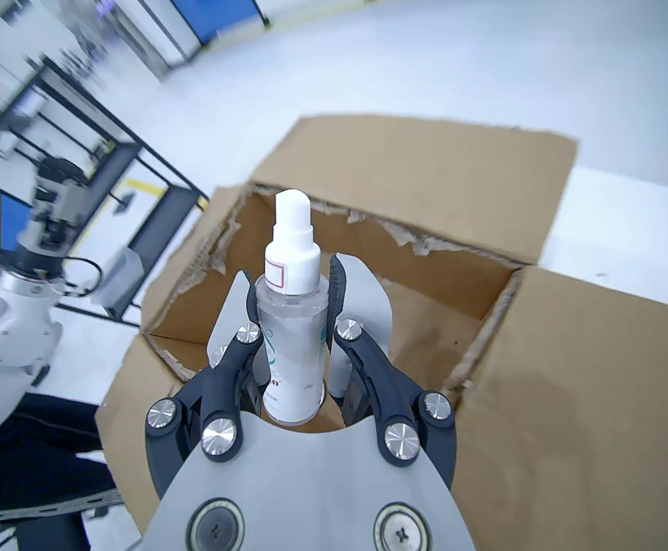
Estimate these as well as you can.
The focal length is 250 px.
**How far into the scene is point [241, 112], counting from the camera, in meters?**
2.213

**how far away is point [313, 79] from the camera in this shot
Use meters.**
1.940

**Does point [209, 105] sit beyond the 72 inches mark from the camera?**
yes

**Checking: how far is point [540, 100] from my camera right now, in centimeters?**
102.3

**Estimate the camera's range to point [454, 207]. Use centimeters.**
19.1

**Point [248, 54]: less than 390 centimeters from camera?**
yes

